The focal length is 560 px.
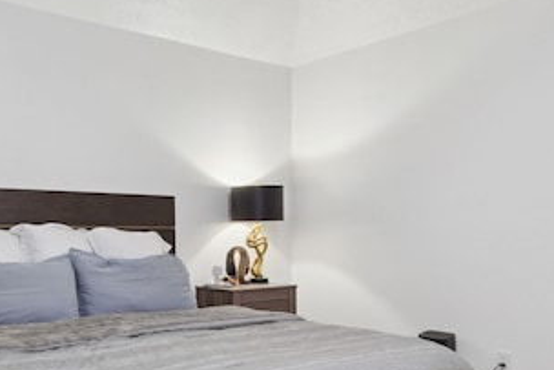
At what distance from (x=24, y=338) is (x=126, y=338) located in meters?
0.37

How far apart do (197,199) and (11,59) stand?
1.52 m

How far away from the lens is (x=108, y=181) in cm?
338

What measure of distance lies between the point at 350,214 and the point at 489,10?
148 cm

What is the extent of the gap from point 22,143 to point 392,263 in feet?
8.20

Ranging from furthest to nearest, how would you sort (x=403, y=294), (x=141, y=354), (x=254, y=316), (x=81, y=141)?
1. (x=403, y=294)
2. (x=81, y=141)
3. (x=254, y=316)
4. (x=141, y=354)

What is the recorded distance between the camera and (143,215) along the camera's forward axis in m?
3.49

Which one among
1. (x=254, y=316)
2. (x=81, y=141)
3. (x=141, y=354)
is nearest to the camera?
(x=141, y=354)

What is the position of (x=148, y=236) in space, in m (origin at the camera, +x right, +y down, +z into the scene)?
(-0.77, 0.30, 3.25)

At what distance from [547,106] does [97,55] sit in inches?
99.3

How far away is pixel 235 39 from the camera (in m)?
4.18

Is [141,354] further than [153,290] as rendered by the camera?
No

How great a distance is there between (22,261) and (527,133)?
2786mm

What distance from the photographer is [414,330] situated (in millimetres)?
3804

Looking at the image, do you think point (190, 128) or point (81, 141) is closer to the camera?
point (81, 141)

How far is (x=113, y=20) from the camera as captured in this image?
3.48 m

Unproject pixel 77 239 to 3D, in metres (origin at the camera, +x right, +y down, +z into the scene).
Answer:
(-1.07, 0.29, 2.86)

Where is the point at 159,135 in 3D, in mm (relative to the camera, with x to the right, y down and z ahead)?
(-791, -325, 3713)

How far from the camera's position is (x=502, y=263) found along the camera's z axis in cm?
347

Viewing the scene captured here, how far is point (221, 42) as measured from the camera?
4.10 metres

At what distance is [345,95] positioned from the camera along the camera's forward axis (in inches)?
170

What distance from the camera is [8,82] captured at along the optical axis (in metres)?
2.97

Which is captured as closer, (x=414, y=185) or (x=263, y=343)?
(x=263, y=343)
